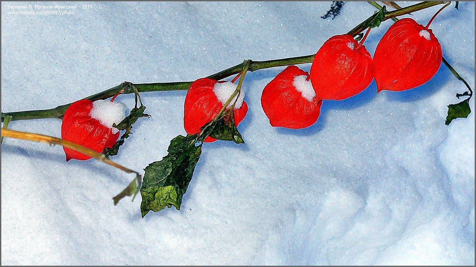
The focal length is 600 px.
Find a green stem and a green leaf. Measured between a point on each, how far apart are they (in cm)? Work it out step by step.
Green stem: pixel (226, 103), depth ≈ 36.5 cm
Green leaf: pixel (169, 175), depth ≈ 38.3 cm
Difference across the image ≈ 5.8 cm
Depth difference = 38.3 - 36.5 = 1.8 cm
Total distance = √(difference across the image² + depth difference²) = √(5.8² + 1.8²) = 6.1 cm
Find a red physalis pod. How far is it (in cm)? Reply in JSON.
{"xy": [406, 56], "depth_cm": 37.3}
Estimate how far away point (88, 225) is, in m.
0.464
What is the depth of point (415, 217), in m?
0.497
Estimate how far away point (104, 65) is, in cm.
49.1
